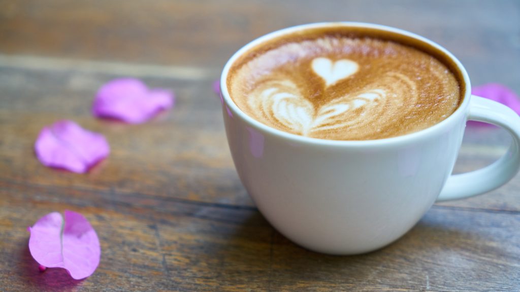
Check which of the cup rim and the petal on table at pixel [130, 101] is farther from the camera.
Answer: the petal on table
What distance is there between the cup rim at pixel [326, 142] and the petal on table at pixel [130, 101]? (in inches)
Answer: about 7 inches
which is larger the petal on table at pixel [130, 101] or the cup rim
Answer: the cup rim
